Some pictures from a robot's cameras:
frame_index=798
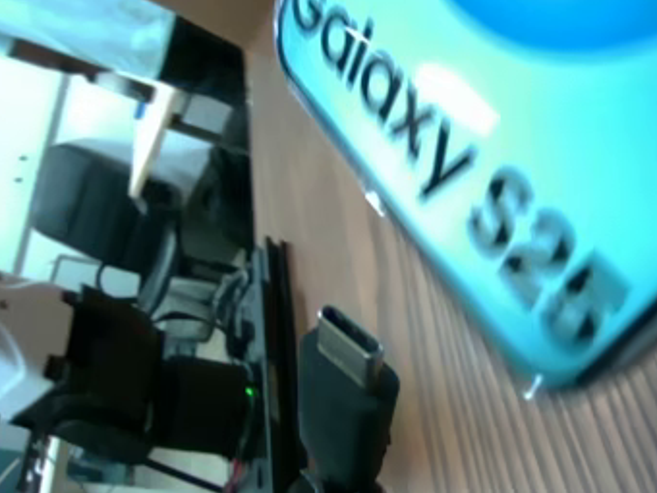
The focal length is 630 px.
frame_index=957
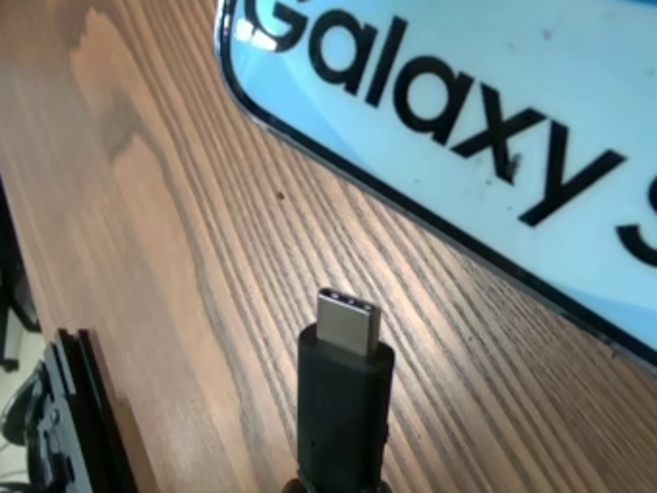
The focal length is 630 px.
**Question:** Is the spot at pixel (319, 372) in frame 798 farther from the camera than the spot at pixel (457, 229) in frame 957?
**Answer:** yes

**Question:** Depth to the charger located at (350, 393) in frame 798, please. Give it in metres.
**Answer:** 0.082

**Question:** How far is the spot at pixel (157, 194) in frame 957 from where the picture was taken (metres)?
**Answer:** 0.359

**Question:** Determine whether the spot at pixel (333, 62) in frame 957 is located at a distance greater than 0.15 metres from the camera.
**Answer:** no

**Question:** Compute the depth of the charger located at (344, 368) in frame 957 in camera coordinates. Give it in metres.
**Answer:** 0.082

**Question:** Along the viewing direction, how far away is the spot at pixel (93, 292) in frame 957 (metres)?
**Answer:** 0.403

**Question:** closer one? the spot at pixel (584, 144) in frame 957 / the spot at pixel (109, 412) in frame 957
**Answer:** spot at pixel (584, 144) in frame 957

